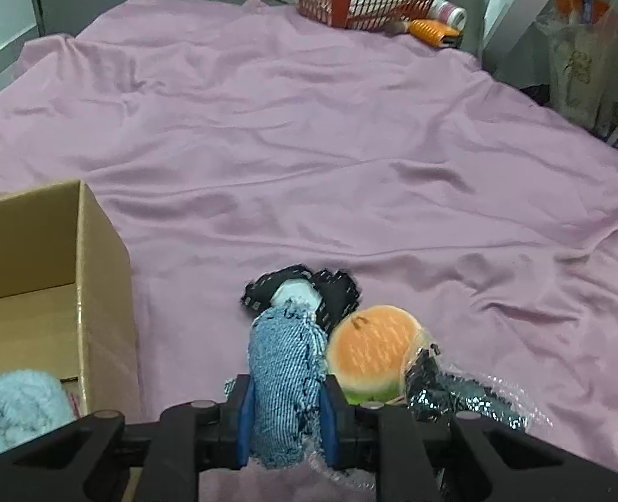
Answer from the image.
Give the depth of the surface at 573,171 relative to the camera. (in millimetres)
391
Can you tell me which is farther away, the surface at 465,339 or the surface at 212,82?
surface at 212,82
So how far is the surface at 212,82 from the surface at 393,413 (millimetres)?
379
